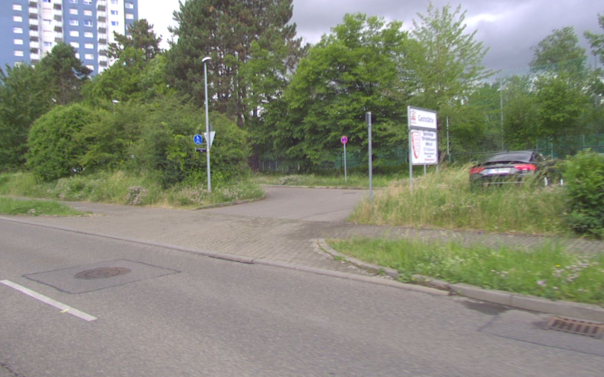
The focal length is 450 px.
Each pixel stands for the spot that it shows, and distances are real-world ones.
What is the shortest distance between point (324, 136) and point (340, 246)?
23373 mm

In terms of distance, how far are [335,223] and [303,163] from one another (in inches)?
814

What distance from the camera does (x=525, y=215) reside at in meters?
10.2

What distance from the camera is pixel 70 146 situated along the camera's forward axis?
2697 centimetres

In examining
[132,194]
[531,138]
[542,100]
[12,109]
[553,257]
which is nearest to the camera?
[553,257]

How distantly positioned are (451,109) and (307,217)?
1488 cm

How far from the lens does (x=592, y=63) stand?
89.5ft

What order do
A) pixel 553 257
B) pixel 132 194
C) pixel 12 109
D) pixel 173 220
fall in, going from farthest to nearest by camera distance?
pixel 12 109 > pixel 132 194 > pixel 173 220 > pixel 553 257

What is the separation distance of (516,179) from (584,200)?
1.57 m

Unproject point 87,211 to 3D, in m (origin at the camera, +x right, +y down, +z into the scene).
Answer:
(-8.86, 0.95, 18.25)

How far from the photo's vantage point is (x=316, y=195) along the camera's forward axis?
78.9ft

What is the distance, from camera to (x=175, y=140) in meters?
19.2

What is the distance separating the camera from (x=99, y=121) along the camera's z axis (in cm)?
2906

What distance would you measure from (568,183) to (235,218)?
9.15 metres

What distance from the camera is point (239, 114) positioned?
116 ft

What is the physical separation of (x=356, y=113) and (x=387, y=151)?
3096 mm

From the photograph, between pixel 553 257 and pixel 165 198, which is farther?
pixel 165 198

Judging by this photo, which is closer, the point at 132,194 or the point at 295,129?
the point at 132,194

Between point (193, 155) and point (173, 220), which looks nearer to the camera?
point (173, 220)

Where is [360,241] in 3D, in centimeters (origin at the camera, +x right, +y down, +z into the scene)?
(113, 102, 904)

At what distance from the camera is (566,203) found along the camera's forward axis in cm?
1009

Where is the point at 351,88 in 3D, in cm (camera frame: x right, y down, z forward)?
(335, -659, 3089)

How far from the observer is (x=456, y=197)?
11.4 meters
